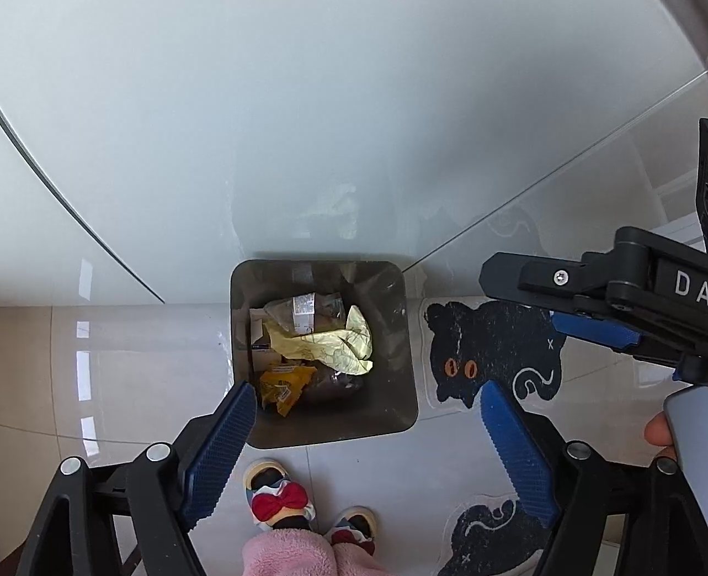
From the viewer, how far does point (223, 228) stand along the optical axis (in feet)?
0.958

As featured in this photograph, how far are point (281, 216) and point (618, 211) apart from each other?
37.1cm

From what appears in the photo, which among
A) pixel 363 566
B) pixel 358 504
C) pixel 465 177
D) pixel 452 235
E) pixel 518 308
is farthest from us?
pixel 518 308

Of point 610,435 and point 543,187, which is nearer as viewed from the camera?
point 543,187

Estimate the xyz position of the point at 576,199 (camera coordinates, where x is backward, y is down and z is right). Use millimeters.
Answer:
(-273, -88, 216)

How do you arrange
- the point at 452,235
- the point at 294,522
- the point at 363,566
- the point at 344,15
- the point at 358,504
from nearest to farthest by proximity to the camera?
the point at 344,15
the point at 452,235
the point at 363,566
the point at 294,522
the point at 358,504

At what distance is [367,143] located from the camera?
0.191m

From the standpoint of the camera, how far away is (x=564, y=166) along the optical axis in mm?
215

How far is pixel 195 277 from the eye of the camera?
0.430m

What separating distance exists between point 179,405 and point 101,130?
1.982ft

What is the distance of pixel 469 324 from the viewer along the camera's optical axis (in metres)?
0.839

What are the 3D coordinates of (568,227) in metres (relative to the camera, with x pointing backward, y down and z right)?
(-0.350, -0.075, 0.259)

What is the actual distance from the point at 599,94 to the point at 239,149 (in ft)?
0.701

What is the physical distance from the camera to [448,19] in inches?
3.98

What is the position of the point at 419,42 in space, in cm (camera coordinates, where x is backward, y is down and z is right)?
(-11.5, -10.5, 2.6)

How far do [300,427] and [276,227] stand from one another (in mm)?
230

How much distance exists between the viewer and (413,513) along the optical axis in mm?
675

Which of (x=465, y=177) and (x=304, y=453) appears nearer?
(x=465, y=177)

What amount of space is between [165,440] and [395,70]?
2.378 ft

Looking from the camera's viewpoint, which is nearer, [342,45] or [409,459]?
[342,45]

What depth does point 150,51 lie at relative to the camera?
98 mm

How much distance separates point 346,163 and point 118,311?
2.098 ft

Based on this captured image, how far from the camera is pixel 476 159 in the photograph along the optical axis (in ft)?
0.691
